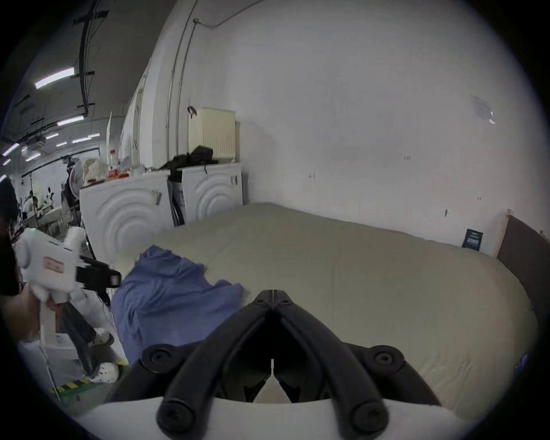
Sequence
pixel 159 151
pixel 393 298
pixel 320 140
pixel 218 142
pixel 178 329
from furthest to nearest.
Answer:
pixel 159 151 > pixel 218 142 > pixel 320 140 > pixel 393 298 > pixel 178 329

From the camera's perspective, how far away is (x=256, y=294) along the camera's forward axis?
1.328ft

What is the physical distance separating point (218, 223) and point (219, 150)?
693 millimetres

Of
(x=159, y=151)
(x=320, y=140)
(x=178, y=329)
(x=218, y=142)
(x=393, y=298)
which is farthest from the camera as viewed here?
(x=159, y=151)

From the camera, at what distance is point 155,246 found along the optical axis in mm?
576

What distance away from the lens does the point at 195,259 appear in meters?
0.55

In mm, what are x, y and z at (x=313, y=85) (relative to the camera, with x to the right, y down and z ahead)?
(276, -965, 880)

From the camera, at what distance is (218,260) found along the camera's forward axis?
1.803 feet

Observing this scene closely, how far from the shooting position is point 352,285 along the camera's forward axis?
1.384 ft

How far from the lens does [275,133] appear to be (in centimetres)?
117.3

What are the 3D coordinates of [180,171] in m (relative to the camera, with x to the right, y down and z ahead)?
(-0.601, -0.309, 0.894)

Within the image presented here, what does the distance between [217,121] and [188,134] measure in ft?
0.93

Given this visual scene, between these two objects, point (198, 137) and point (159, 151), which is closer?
point (198, 137)

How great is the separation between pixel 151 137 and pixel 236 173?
43.37 inches

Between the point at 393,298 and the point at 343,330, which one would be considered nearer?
the point at 343,330

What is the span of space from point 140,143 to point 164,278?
2032 millimetres

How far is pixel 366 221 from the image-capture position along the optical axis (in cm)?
97.5

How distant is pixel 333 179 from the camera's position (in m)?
1.03

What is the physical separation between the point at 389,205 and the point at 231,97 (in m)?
1.67

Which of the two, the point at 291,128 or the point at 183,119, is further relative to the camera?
the point at 183,119

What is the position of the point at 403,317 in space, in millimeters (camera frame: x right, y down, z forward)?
(326, 247, 279)

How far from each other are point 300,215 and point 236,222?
16.17 inches

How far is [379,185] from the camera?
86.7cm
